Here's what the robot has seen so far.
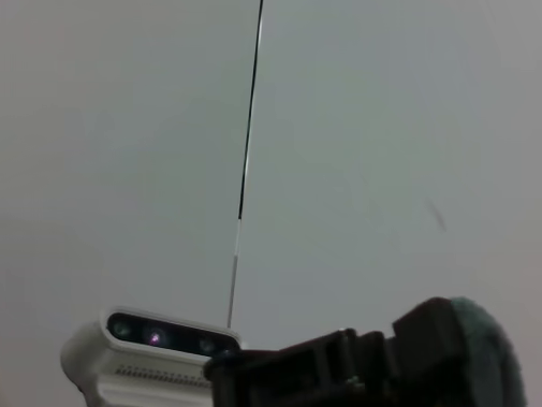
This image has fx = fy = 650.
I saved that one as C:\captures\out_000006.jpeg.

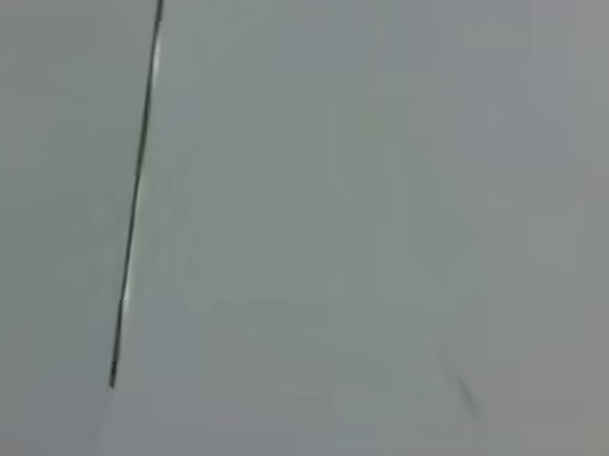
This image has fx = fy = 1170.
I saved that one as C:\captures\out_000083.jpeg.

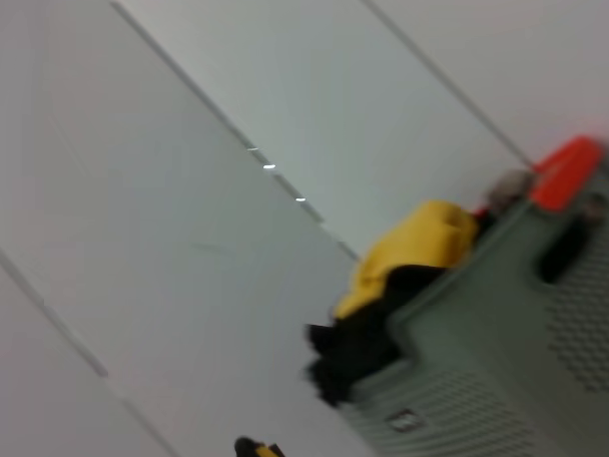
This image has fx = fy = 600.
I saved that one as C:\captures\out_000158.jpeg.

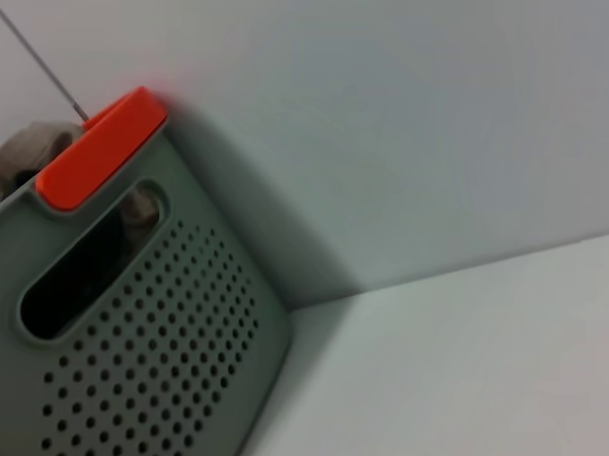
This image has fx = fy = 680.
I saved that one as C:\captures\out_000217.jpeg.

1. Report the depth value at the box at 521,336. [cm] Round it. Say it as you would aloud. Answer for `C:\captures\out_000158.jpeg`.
forty-five centimetres
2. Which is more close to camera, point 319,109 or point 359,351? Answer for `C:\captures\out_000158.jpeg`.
point 359,351
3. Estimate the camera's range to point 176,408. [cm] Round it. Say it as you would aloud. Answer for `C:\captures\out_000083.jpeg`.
sixty-nine centimetres
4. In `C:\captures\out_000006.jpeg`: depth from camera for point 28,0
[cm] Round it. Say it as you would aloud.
sixty-four centimetres
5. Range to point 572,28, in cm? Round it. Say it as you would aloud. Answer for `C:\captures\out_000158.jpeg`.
fifty centimetres
